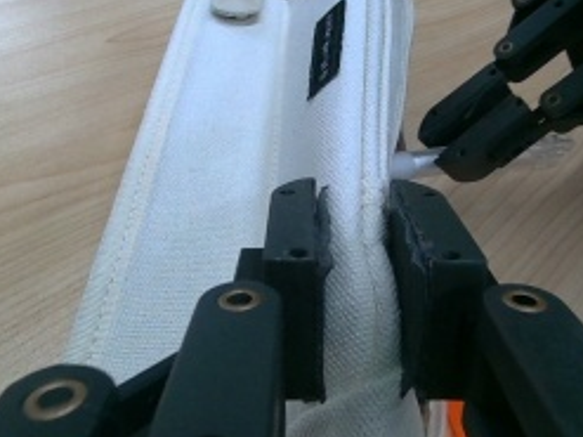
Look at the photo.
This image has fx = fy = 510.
Query: How far back from the lens is the spot at (456,206), in inches?
Result: about 9.5in
Query: Between the spot at (315,386) and the spot at (527,235), how far is it, in inches?
Result: about 7.4in
Query: Can you tell how far the spot at (142,86) is from the camera, in inches?
Result: about 9.7in
Query: Tell me the distance from the viewpoint to the spot at (114,206). Report lengths in inches.
Result: about 7.8in
Query: What is the distance between the camera and the spot at (128,187), in inches?
Result: about 7.9in
Query: How far apart, point to point, are the spot at (81,107) and the spot at (128,187), in inches?
Result: about 2.2in
